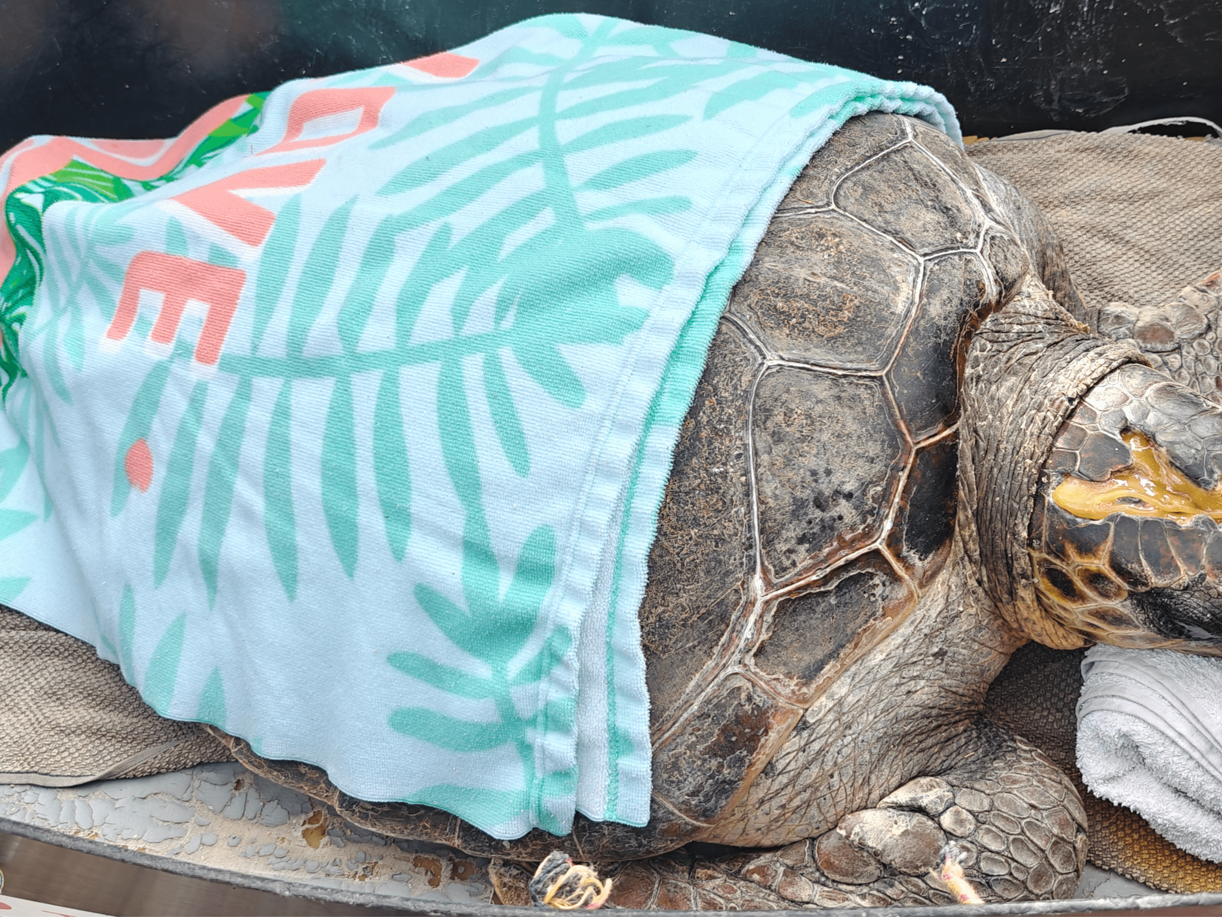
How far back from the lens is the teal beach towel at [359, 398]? 74.9 cm.
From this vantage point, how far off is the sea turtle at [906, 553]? 75.4 cm.
